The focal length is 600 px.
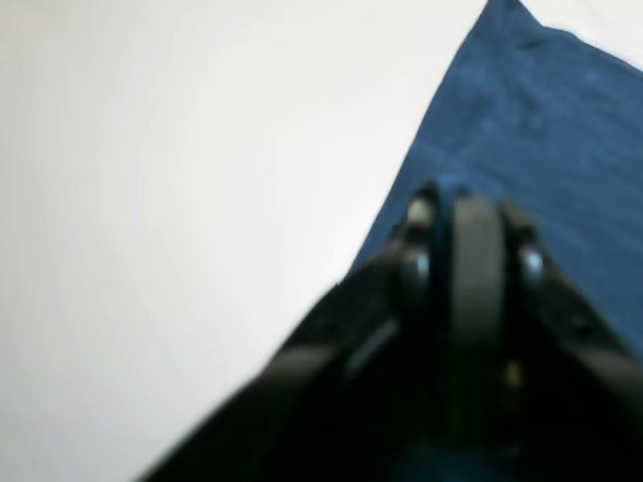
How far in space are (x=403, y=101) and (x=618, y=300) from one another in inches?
5.27

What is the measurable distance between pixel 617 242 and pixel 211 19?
0.214 meters

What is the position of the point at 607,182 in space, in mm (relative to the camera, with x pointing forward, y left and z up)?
(263, -135, 29)

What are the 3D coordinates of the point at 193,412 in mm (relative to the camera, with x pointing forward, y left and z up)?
(217, 42, -60)

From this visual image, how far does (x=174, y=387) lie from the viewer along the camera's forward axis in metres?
0.222

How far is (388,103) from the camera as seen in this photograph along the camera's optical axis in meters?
0.280

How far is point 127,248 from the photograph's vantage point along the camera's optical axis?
24.6cm

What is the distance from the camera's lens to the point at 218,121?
0.274 m

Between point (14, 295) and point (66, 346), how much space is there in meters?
0.028

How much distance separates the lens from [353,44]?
0.296 m

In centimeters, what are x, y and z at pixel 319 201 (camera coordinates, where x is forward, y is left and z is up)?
(25.6, -0.1, 1.6)

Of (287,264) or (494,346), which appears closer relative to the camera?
(494,346)

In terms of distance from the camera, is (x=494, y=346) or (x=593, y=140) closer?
(x=494, y=346)

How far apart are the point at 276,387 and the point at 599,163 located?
244 millimetres

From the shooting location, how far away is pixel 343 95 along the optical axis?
0.282 m

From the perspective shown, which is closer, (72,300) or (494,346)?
(494,346)

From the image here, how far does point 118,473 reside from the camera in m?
0.209

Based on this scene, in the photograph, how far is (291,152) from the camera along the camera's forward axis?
267mm

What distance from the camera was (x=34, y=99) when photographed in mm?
277

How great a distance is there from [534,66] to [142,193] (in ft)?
0.635

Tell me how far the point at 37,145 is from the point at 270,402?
228 mm
